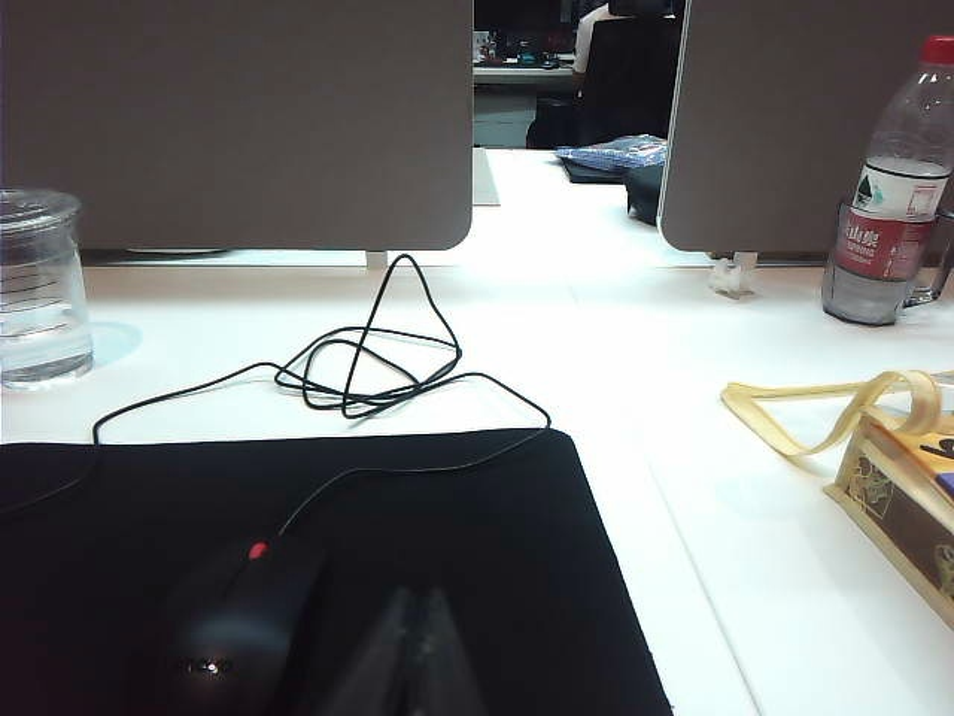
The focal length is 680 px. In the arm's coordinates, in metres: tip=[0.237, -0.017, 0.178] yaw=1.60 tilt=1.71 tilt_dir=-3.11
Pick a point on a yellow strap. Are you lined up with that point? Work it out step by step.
Yellow strap: pixel (923, 402)
Going straight down, the gripper lands: below the image
Gap right in the image ~ 0.223 m
Gap up in the image ~ 0.231 m
Image right, in the arm's axes = (cos(yaw), sin(yaw)) = (cos(1.60), sin(1.60)) = (-0.029, 1.000)
Image up, in the arm's axes = (-sin(yaw), cos(yaw)) = (-1.000, -0.029)
Move = gap right * image right + gap up * image up = 0.223 * (-0.029, 1.000) + 0.231 * (-1.000, -0.029) = (-0.237, 0.216) m
Goal = tip + move = (0.237, -0.017) + (-0.237, 0.216) = (0.000, 0.199) m
Length of the move = sqrt((-0.237)**2 + 0.216**2) = 0.321 m
Lined up (within 0.02 m)? 0.321 >= 0.02, so no
